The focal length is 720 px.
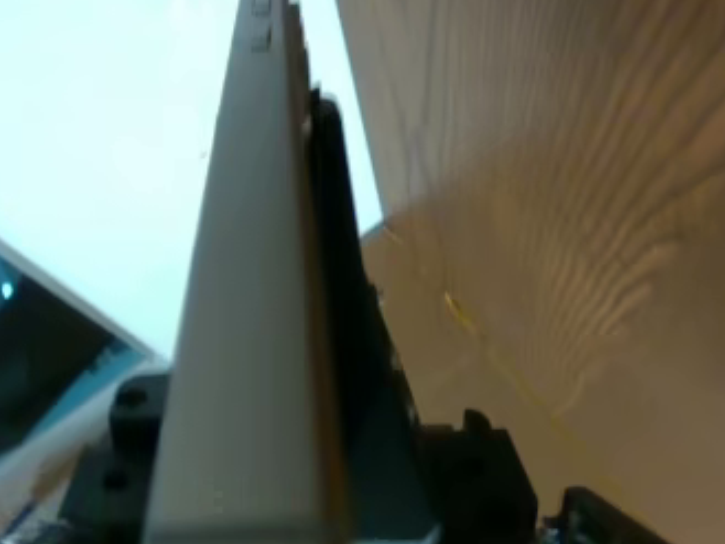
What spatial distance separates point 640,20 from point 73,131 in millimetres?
410

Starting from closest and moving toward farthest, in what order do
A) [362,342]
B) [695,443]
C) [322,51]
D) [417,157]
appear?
[362,342], [695,443], [322,51], [417,157]

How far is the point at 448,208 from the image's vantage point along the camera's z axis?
0.717 meters

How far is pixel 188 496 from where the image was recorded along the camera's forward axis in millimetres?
65

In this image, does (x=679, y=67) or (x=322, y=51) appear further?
(x=322, y=51)

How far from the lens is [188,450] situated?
6.9 centimetres

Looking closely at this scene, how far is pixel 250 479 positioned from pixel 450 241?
0.726m

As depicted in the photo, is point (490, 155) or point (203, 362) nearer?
point (203, 362)

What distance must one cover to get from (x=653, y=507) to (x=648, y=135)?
52.4 centimetres

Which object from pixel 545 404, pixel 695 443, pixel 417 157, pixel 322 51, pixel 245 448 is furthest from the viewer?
pixel 545 404

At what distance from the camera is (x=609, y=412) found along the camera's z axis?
2.234 feet

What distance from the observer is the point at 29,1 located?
447 mm

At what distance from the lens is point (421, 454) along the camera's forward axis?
130mm

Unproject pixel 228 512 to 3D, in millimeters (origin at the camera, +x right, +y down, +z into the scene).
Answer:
(-12, 22, 64)

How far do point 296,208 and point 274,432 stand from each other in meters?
0.037

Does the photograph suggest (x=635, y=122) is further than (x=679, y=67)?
Yes

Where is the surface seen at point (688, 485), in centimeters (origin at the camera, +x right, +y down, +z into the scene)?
(27.6, 18.3, 62.7)

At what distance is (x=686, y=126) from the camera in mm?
335

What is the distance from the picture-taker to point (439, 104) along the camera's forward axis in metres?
0.567

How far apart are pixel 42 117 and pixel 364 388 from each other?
48.1 cm

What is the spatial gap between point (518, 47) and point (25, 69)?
1.072 ft

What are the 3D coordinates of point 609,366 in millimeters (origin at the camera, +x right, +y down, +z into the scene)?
(201, 79, 606)

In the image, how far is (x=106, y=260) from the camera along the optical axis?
68.8 cm
